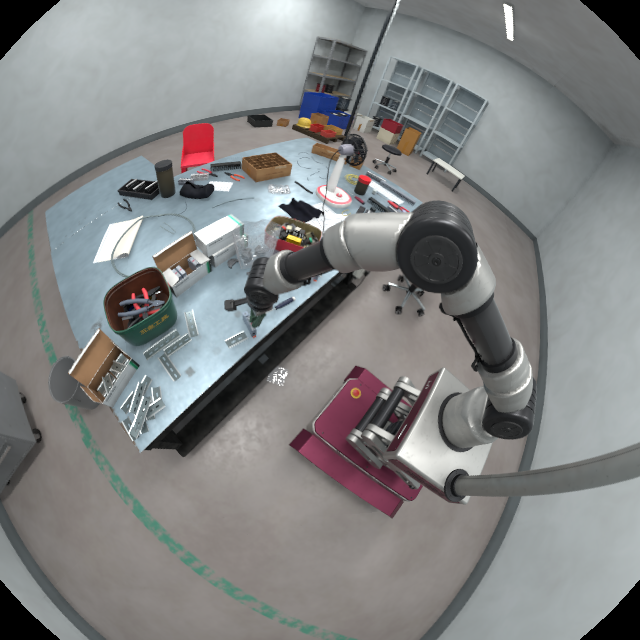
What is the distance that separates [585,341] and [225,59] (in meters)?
5.640

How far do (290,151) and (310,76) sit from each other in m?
4.040

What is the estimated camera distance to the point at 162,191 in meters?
1.039

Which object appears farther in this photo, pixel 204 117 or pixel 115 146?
pixel 204 117

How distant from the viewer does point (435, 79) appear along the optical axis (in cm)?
280.2

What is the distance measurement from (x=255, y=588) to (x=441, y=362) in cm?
180.3

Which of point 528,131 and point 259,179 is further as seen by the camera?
point 528,131

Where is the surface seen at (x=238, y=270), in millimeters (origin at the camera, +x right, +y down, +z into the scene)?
(-329, -200, 954)

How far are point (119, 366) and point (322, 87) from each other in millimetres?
5459

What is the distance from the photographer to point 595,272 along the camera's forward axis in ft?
4.911

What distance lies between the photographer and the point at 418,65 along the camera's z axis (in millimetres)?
2530

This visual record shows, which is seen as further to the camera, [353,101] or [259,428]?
[353,101]

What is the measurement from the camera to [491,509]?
3.554 feet

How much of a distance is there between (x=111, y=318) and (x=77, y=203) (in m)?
1.216

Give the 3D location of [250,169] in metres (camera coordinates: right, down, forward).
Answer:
(-0.420, -0.910, 1.271)

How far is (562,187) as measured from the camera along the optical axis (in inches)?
101.60

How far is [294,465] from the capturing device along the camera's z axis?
107.6cm

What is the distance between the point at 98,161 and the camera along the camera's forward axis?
1.843 m

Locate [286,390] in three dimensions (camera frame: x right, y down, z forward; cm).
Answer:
(-17.6, 37.0, 126.1)

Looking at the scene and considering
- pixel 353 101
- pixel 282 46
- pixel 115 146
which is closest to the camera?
pixel 115 146

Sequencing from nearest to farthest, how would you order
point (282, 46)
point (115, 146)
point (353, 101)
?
point (115, 146) → point (282, 46) → point (353, 101)

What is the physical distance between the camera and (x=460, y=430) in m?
0.475

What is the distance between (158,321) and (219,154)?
2651 mm
